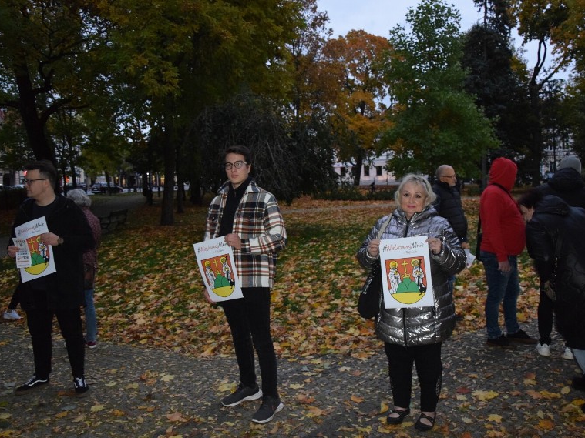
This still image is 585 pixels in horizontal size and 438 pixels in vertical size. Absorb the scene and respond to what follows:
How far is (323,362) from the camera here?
5539mm

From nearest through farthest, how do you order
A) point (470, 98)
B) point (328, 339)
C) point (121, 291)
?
point (328, 339)
point (121, 291)
point (470, 98)

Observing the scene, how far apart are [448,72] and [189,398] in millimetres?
18385

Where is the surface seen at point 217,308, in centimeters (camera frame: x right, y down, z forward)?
(-119, 142, 820)

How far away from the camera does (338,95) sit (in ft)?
120

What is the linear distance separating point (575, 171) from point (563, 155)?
69757 mm

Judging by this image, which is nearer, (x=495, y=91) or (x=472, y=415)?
(x=472, y=415)

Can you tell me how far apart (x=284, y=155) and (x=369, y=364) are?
29.9 ft

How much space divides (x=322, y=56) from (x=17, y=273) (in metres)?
30.3

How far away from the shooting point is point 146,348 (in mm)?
6590

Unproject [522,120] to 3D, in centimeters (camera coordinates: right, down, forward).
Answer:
(1699, -730, 3789)

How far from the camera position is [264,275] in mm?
4019

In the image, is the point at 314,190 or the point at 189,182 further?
the point at 189,182

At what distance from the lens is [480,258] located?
5.51m

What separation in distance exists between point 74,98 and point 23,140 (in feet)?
43.3

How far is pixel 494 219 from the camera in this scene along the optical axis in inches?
205

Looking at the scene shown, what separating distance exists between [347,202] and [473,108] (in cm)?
1290

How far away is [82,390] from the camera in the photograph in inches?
191

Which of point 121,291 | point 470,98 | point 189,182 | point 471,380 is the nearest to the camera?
point 471,380

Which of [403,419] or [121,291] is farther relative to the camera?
[121,291]

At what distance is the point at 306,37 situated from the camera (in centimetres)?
3686

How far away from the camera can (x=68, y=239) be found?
4.70 meters

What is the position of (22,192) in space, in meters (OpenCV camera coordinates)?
(-17.59, -1.76, 33.88)
